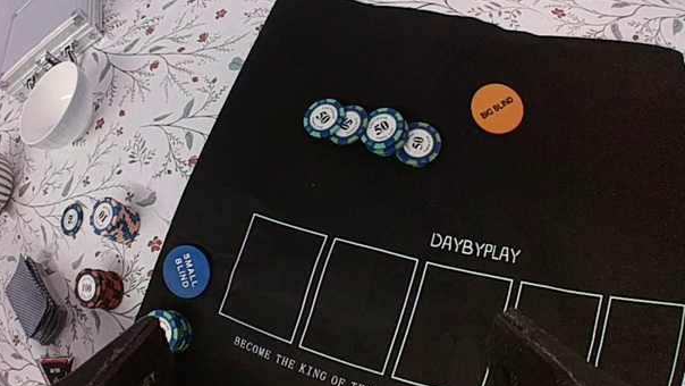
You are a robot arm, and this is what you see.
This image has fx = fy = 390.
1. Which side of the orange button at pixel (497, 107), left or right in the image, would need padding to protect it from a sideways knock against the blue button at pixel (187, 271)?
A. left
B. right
A. left
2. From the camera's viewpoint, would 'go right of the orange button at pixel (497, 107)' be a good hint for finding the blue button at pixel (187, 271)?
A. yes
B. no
B. no
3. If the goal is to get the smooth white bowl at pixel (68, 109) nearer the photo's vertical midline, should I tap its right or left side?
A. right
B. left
B. left
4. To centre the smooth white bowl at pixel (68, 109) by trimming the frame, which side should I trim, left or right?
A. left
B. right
B. right
